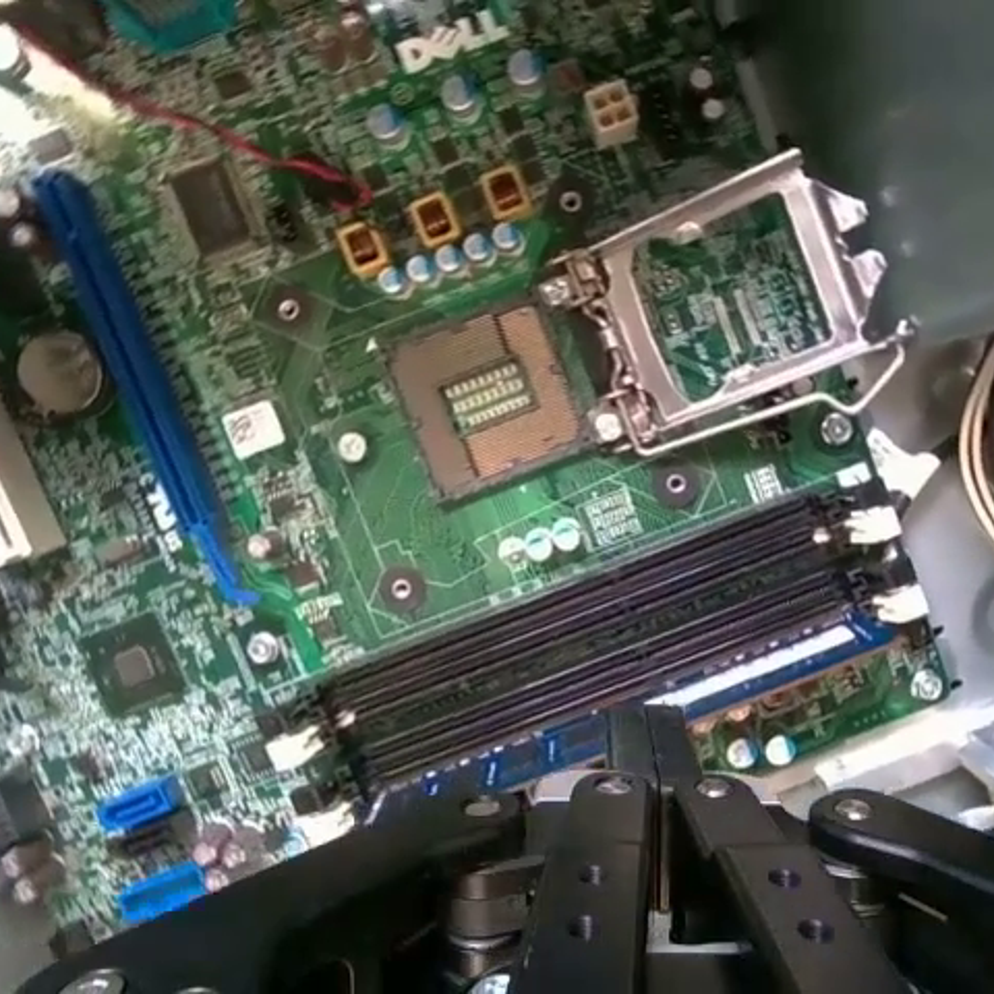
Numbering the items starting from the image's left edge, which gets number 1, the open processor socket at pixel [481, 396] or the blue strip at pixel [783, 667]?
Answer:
the open processor socket
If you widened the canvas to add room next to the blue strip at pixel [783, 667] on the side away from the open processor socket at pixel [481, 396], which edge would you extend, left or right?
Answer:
right
